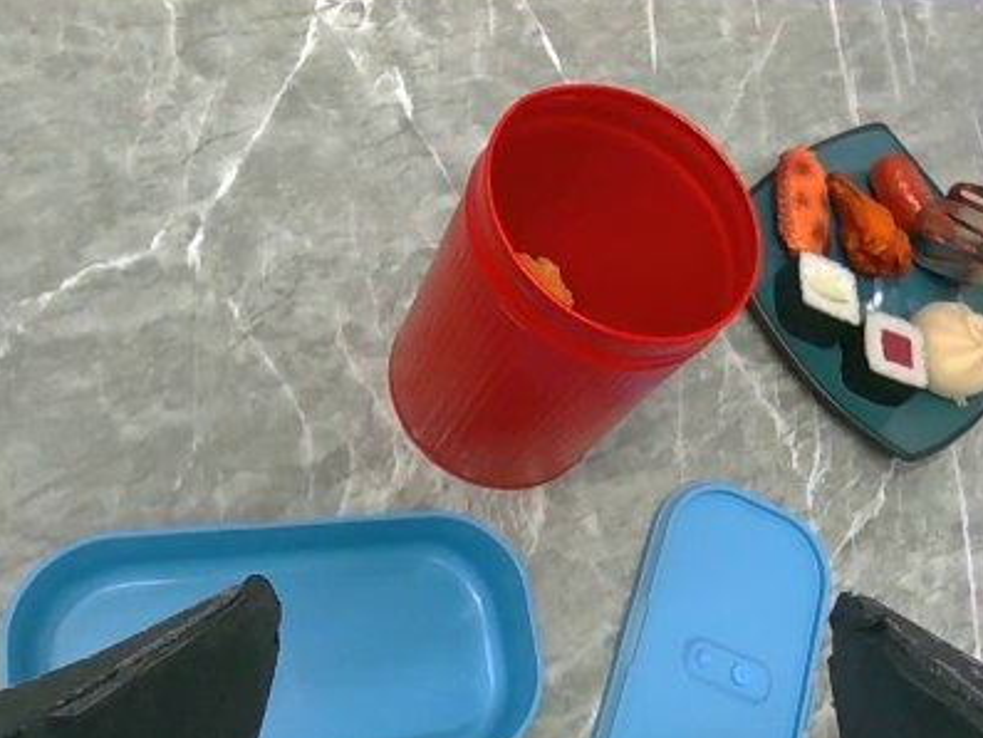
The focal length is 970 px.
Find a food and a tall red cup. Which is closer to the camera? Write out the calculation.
Food: pixel (964, 340), depth ≈ 54.1 cm
Tall red cup: pixel (595, 179), depth ≈ 39.9 cm
Comparison: 39.9 < 54.1
Closer to the camera: tall red cup
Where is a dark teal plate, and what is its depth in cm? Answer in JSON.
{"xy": [907, 422], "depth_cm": 54.1}
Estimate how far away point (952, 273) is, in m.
0.572
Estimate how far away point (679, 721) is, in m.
0.444
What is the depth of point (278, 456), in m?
0.419
